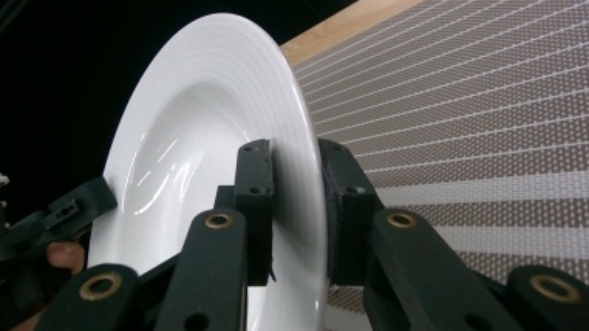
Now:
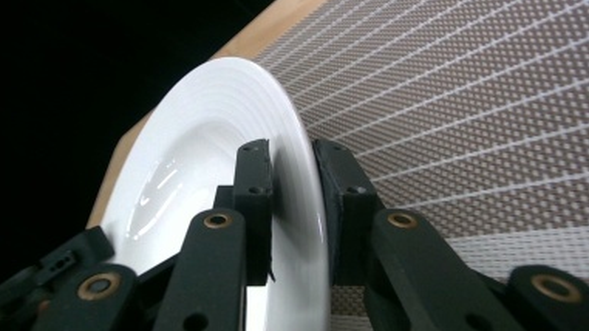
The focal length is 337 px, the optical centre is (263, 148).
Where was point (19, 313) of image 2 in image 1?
moved
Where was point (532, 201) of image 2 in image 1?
[580, 154]
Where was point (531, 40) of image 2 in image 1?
out of view
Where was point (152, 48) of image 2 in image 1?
hidden
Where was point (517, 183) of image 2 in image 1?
[571, 142]
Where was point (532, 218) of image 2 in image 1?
[578, 164]
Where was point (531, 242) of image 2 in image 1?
[575, 178]
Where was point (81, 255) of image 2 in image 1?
moved
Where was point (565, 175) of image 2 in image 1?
out of view
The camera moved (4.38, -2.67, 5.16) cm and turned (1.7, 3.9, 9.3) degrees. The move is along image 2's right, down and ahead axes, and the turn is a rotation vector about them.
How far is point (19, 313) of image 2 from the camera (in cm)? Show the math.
Same point in image 1: it moved, so can't triangulate
Depth ~ 19.7 cm
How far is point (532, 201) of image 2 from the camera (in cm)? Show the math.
Same point in image 1: (580, 154)
Lens distortion: small
Without the rotation = (580, 154) rotated by (-1.7, -3.9, -9.3) degrees = (537, 117)
Shift in y = 117 - 201 = -84 px
Pixels from centre = 117 - 148 = -31 px
Depth = (focal length * move down - pixels from centre * move ahead) / shift = (337 * (-2.67) - (-31) * 5.16) / (-84) = (-899.79 - (-159.96)) / (-84) = -739.83 / (-84) = 8.8 cm
